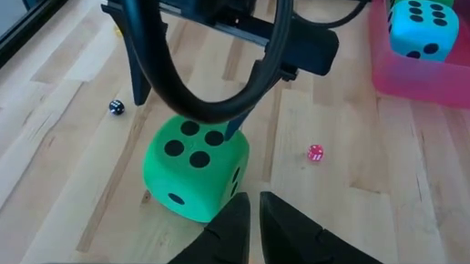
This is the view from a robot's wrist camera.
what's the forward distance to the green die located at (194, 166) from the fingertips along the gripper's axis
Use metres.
0.130 m.
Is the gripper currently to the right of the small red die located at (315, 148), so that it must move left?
No.
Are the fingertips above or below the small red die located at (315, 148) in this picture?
Below.
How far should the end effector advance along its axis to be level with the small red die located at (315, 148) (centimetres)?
23.1 cm.
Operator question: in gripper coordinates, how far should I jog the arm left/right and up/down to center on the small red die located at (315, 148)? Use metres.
Right 0.091 m, then down 0.060 m.
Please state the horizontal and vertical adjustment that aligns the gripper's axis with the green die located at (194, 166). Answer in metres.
Left 0.039 m, then down 0.040 m.
